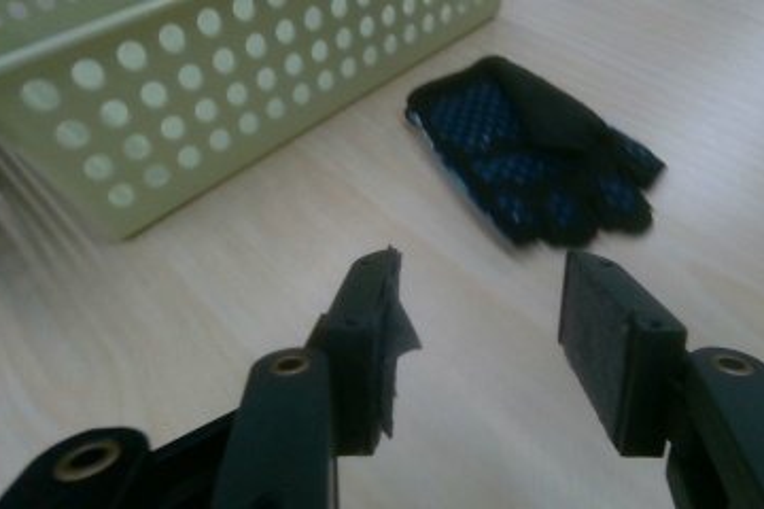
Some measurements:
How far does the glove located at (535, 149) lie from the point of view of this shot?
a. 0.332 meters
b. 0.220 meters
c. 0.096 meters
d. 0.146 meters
b.
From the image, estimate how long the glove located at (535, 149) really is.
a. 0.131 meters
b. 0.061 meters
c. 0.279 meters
a.
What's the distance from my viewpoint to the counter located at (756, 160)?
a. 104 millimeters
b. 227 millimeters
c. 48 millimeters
b.
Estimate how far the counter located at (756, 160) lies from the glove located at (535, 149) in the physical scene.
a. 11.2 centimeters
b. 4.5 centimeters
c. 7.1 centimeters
a.
